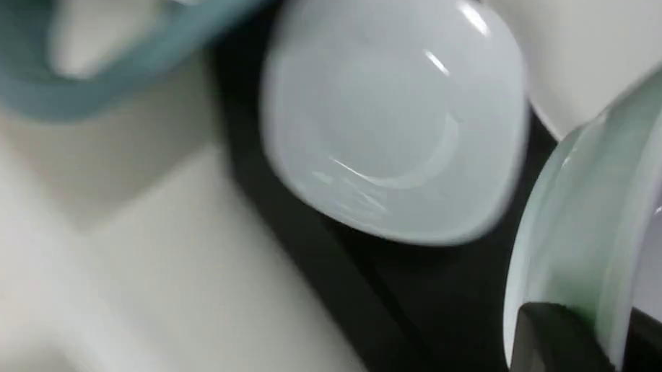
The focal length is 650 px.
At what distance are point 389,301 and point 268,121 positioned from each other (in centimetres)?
10.7

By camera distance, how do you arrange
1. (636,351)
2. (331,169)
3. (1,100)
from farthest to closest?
(331,169) → (1,100) → (636,351)

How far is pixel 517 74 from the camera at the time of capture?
32.7 cm

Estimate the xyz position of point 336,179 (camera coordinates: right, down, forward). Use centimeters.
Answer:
(0.2, -0.3, 31.0)

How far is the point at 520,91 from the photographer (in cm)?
32.7

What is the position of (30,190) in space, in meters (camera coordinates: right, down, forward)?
(-0.148, 0.002, 0.320)

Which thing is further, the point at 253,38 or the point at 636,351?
the point at 253,38

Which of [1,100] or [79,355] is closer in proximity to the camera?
[1,100]

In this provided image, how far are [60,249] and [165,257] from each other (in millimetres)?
51

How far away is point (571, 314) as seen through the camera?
108 millimetres

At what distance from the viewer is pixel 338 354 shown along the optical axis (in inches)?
13.09

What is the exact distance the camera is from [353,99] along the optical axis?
0.32 m

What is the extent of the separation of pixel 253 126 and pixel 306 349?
11.6 centimetres

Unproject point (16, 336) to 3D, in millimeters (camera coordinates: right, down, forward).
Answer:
(-152, 73, 313)

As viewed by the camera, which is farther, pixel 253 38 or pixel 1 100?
pixel 253 38

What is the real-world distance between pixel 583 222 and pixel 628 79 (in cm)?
28.2

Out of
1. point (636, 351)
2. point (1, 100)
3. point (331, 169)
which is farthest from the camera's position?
point (331, 169)

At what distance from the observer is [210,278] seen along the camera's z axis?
329mm

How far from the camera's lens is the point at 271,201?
0.31 metres

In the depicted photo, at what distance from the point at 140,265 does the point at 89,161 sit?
58mm

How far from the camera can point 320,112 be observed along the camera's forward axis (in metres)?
0.32

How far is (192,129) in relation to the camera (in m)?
0.33

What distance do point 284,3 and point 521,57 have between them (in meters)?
0.12
